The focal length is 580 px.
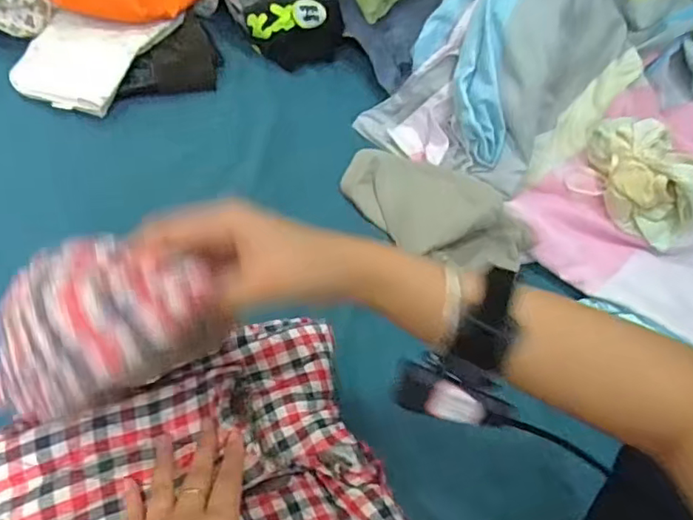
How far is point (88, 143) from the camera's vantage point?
68.3cm

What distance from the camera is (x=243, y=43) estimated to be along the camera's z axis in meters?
0.793

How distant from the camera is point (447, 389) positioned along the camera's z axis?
0.352m

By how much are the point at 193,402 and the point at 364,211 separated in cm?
29.6

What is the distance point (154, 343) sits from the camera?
0.929 ft

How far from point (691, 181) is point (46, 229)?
0.655 metres

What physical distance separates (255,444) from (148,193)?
376 mm

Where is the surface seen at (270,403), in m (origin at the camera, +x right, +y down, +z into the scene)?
(-0.060, 0.113, 0.448)

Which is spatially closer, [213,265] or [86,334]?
[86,334]

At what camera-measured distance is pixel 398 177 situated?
64.0cm

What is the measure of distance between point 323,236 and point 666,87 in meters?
0.586

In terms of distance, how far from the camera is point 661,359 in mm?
308

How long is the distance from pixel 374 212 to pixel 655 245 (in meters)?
0.286

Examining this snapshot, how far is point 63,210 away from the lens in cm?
63.9

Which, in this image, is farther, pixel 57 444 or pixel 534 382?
pixel 57 444

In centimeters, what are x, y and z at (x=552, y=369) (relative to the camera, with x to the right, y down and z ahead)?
(12.1, 6.5, 34.3)

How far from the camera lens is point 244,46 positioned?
79.1 centimetres

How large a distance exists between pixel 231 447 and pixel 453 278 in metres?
0.204

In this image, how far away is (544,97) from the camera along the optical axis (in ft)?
2.049

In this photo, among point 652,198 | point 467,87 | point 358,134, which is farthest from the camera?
point 358,134

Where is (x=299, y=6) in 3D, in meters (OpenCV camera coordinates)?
(-0.060, -0.325, 0.755)

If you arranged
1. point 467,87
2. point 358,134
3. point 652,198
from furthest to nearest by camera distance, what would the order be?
point 358,134, point 467,87, point 652,198

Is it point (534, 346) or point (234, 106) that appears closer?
point (534, 346)
